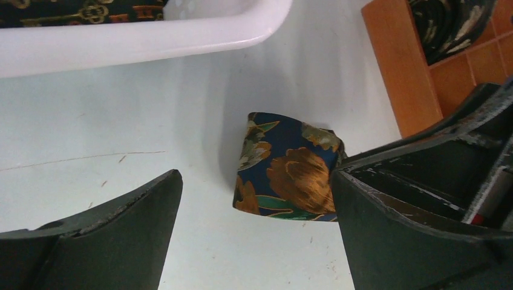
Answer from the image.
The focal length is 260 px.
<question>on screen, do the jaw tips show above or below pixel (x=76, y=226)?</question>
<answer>In the photo, the jaw tips are above pixel (x=76, y=226).</answer>
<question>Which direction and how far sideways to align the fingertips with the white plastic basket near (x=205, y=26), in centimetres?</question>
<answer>1.8 cm to the left or so.</answer>
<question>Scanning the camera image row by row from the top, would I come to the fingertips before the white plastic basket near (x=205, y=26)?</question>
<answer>No.</answer>
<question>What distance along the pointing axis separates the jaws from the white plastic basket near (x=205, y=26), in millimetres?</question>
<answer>That'd be 18 mm.</answer>
